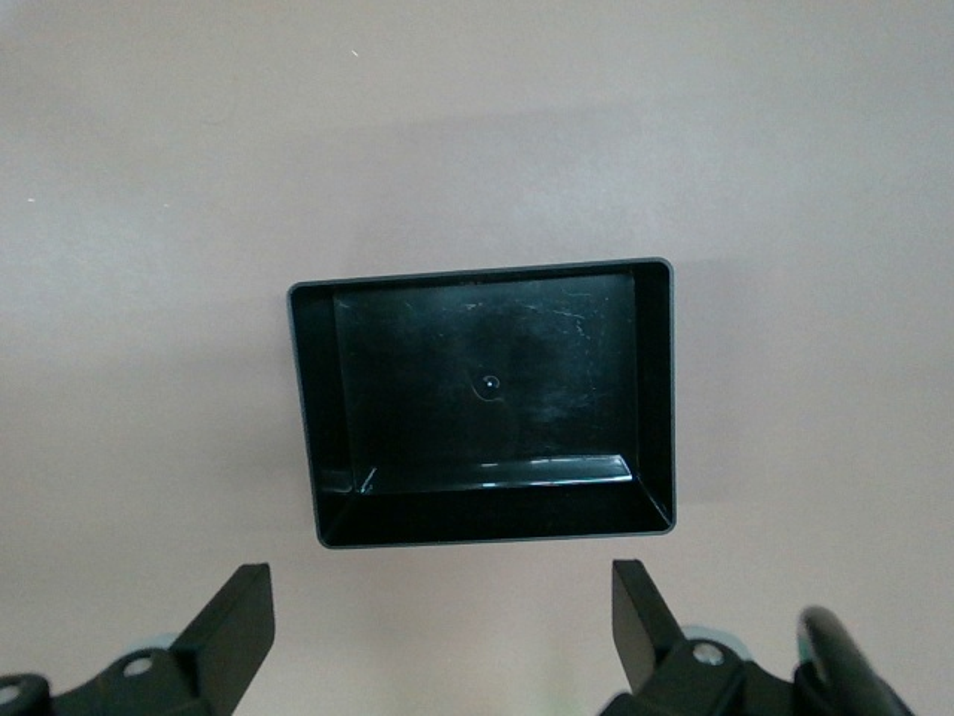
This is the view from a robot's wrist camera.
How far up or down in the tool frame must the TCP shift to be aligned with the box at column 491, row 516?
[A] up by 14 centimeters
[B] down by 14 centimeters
[B] down by 14 centimeters
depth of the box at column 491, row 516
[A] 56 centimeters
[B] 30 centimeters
[A] 56 centimeters
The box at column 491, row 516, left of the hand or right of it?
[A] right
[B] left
[A] right
